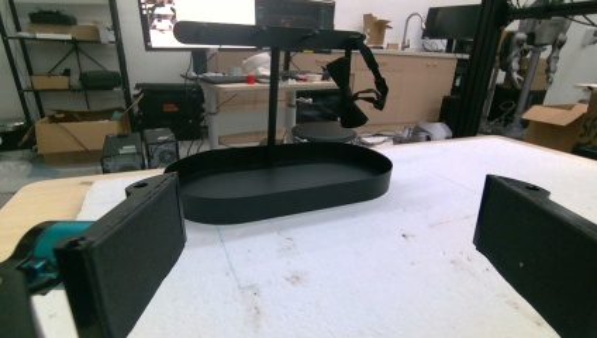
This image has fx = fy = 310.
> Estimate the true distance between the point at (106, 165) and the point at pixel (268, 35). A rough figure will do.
~4 ft
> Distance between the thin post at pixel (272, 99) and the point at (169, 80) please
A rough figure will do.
~9 ft
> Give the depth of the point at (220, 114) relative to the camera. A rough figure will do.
~7 ft
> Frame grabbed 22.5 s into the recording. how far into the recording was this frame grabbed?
22.5 s in
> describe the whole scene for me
A black stand with an oval tray base sits on a marked white tabletop, with a black bow tie hanging from its top bar. Dark gripper fingers come in from both sides. Behind it is a cluttered workshop or lab with shelves, cardboard boxes, desks, cabinets and monitors.
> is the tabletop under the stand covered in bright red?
No, the surface under the stand is white with some dirty marks.
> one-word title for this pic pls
Workshop
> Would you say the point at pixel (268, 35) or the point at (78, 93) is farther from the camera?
the point at (78, 93)
